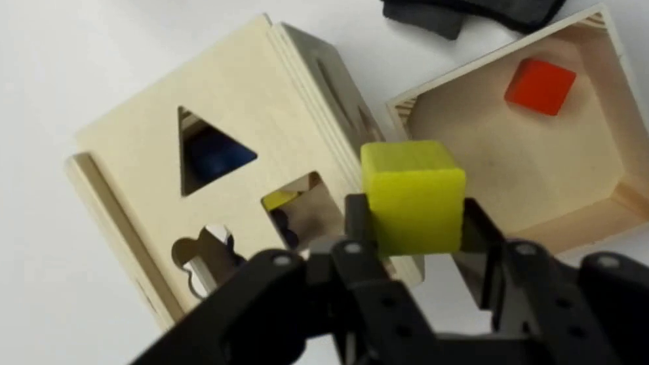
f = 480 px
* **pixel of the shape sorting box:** 246,80
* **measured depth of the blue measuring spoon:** no blue measuring spoon in view
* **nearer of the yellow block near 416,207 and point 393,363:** point 393,363
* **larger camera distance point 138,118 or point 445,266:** point 445,266
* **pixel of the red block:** 541,86
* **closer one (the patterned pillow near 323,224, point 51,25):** not in view
